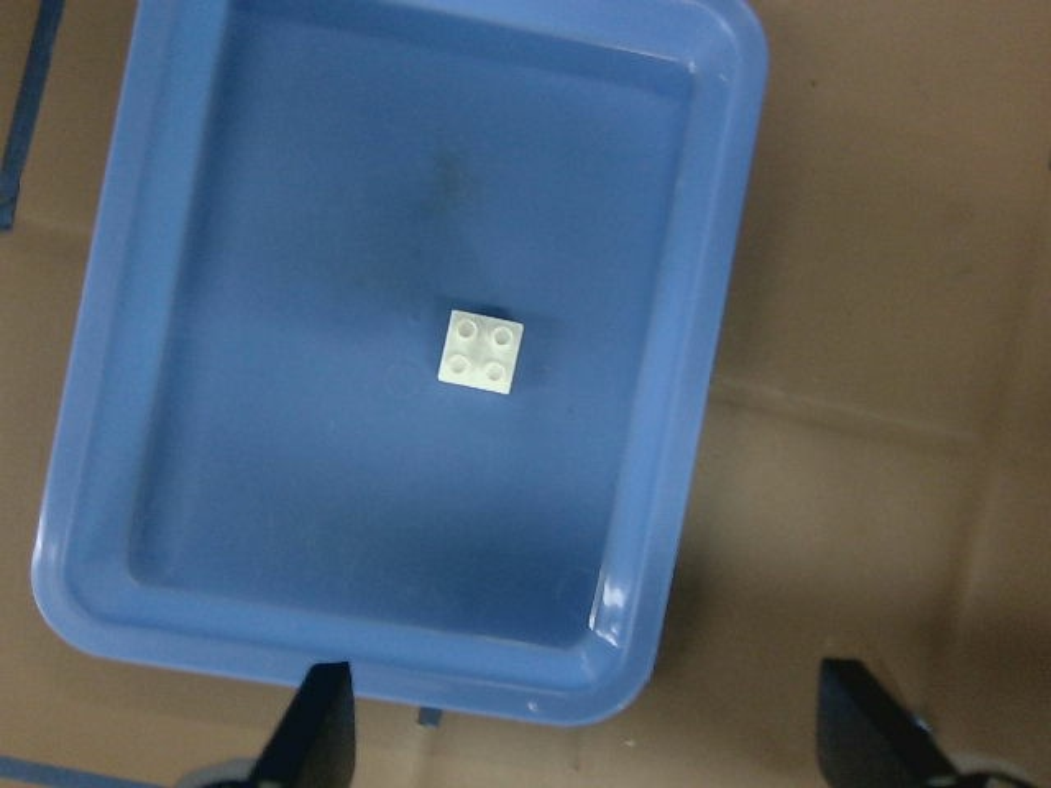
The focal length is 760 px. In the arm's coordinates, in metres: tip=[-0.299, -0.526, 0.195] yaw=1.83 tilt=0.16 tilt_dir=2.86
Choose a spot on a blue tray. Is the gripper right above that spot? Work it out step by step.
Blue tray: pixel (275, 499)
Spot straight below the gripper: (525, 529)
Offset right in the image ≈ -0.115 m
Offset up in the image ≈ 0.017 m
Image right, in the arm's axes = (cos(yaw), sin(yaw)) = (cos(1.83), sin(1.83)) = (-0.256, 0.967)
Image up, in the arm's axes = (-sin(yaw), cos(yaw)) = (-0.967, -0.256)
Move = offset right · image right + offset up · image up = -0.115 · (-0.256, 0.967) + 0.017 · (-0.967, -0.256) = (0.013, -0.116) m
Goal = tip + move = (-0.299, -0.526) + (0.013, -0.116) = (-0.286, -0.642) m
Distance to move = √(0.013² + (-0.116)²) = 0.117 m
Lined up (within 0.02 m)? 0.117 ≥ 0.02, so no
